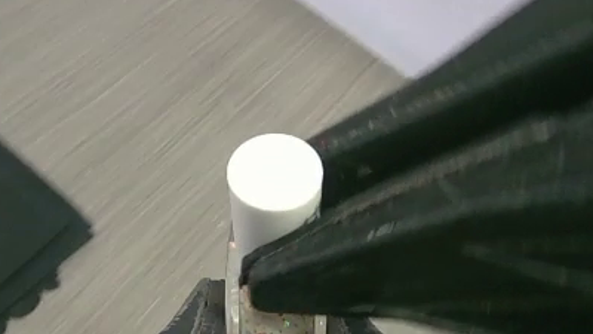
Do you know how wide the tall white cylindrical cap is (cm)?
The tall white cylindrical cap is roughly 1.5 centimeters across.
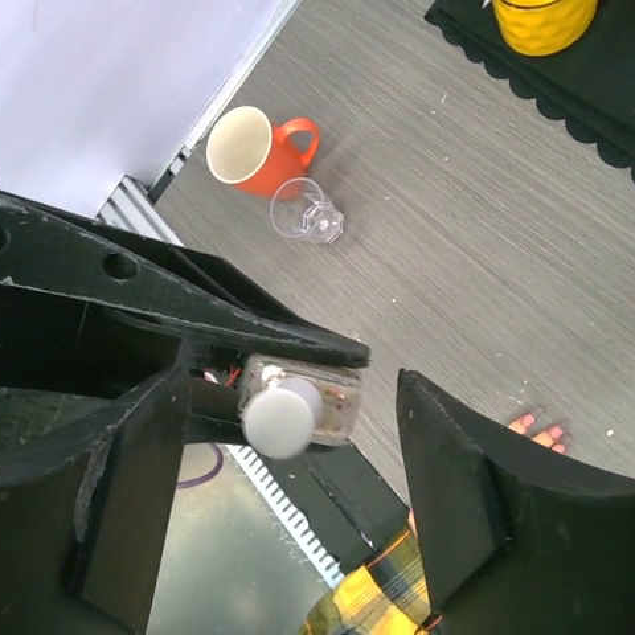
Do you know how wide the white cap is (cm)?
The white cap is roughly 2.1 centimeters across.
